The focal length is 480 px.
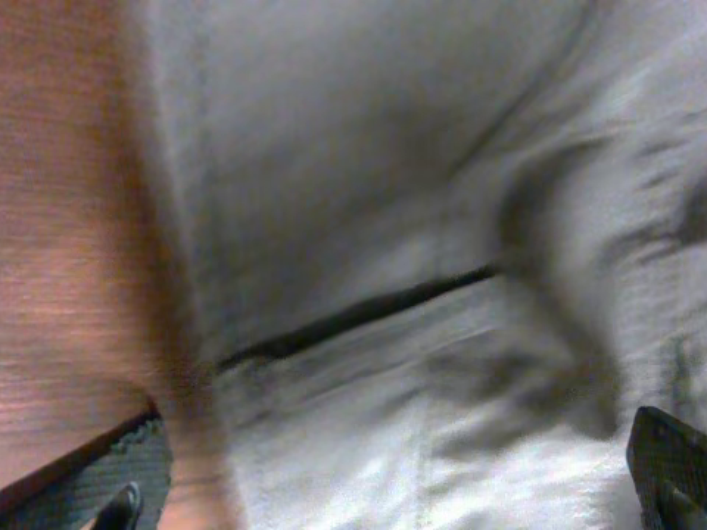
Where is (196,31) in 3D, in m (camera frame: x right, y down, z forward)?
(-0.028, -0.043, 0.090)

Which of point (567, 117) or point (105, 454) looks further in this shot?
point (567, 117)

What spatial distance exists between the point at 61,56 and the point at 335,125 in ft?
0.16

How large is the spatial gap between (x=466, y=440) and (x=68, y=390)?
0.308 ft

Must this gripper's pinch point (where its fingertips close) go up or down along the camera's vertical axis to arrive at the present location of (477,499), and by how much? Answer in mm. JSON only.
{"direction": "down", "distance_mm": 34}

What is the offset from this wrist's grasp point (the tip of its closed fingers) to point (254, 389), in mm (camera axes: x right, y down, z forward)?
(-31, -7, 13)

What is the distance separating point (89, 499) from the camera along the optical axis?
0.08 meters

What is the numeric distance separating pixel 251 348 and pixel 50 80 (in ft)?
0.20

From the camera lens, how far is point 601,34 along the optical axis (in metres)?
0.12

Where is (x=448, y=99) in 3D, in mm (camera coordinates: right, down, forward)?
(22, -38, 108)

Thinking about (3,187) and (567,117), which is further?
(567,117)

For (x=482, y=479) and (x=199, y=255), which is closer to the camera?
(x=199, y=255)

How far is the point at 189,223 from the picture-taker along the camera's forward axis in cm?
9.6

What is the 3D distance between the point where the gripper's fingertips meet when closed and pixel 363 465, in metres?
0.03

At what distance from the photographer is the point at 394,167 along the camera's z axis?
107mm

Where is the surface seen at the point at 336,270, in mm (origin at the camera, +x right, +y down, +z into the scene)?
(-3, 1, 107)

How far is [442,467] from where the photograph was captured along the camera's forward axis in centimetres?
12.8

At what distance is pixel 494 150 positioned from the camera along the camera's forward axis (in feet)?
0.38

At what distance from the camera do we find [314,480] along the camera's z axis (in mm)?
117

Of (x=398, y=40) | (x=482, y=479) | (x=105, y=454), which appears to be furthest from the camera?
(x=482, y=479)

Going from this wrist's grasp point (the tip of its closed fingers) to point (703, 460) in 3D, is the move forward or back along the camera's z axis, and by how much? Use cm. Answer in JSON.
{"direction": "back", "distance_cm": 2.7}

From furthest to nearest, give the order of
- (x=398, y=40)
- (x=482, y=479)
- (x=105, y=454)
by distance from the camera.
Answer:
(x=482, y=479)
(x=398, y=40)
(x=105, y=454)

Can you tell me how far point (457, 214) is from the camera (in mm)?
116

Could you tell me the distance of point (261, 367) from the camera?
0.351 feet

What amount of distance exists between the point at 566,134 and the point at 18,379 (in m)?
0.13

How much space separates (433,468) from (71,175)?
0.11 metres

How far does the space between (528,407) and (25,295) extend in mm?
121
